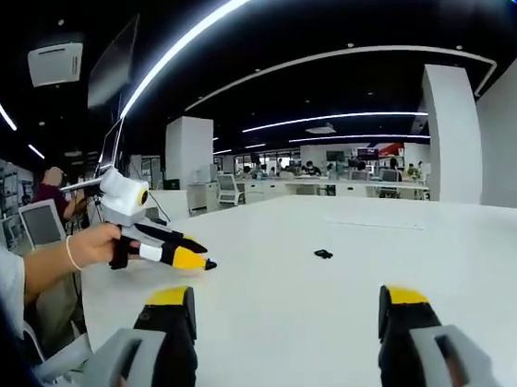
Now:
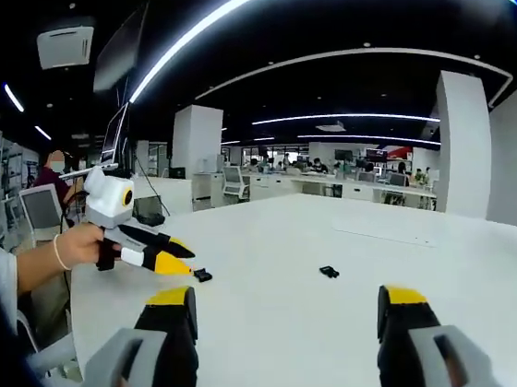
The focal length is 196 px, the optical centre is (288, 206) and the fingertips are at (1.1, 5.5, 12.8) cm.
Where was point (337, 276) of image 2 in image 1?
[331, 257]
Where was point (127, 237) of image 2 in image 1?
[144, 234]
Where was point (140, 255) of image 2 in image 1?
[159, 251]
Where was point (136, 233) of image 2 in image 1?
[151, 231]
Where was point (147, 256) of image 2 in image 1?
[165, 251]
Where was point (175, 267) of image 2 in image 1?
[192, 261]
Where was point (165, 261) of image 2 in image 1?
[183, 255]
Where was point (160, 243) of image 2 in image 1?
[175, 240]
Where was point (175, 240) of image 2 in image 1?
[188, 237]
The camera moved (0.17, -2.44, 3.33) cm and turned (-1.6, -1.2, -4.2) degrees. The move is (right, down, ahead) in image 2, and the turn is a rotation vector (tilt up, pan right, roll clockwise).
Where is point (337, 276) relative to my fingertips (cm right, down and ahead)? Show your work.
Match in image 1: (331, 257)
Lens distortion: too large to triangulate
Depth ≈ 28.0 cm
Right of the camera ≈ 7.6 cm
Down from the camera ≈ 10.7 cm
Offset = (right, down, depth) - fingertips = (7.6, 10.7, 28.0) - (1.1, 5.5, 12.8) = (6.5, 5.2, 15.2) cm
Would closing now pinch that exact spot? no
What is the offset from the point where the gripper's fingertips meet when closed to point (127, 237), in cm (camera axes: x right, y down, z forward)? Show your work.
Match in image 1: (144, 234)
Lens distortion: too large to triangulate
Depth ≈ 20.6 cm
Right of the camera ≈ -22.9 cm
Down from the camera ≈ 4.3 cm
Offset = (right, down, depth) - fingertips = (-22.9, 4.3, 20.6) - (1.1, 5.5, 12.8) = (-24.0, -1.2, 7.8) cm
Would closing now pinch that exact spot? no
